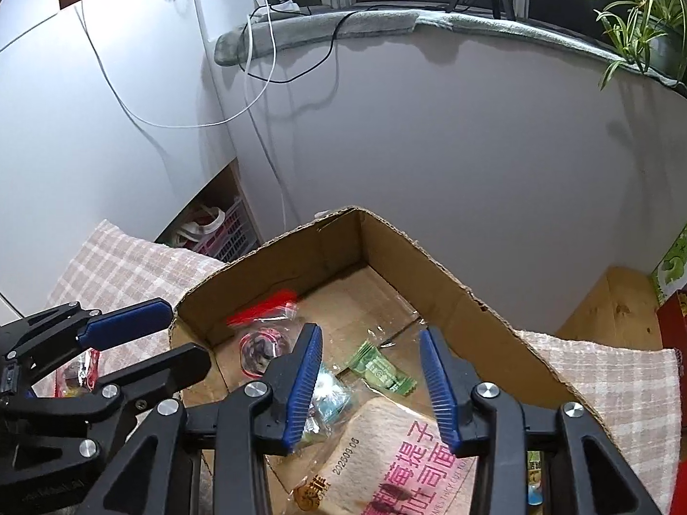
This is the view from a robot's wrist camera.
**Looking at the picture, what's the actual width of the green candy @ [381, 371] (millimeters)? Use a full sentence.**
The width across the green candy @ [381, 371] works out to 22 mm.

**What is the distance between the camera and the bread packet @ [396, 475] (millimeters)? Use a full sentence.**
From the viewpoint of this photo, the bread packet @ [396, 475] is 120 mm away.

